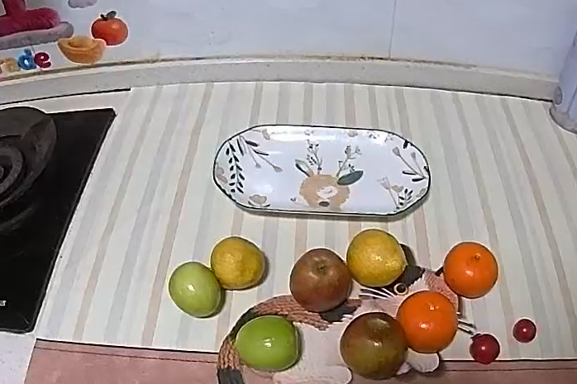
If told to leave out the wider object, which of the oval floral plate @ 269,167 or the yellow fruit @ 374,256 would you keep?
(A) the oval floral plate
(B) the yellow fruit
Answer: B
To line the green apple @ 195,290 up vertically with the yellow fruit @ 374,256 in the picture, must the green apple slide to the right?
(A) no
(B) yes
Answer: B
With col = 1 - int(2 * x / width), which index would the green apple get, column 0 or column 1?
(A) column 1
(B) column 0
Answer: A
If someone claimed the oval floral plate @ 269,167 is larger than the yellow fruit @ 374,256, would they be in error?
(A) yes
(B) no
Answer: B
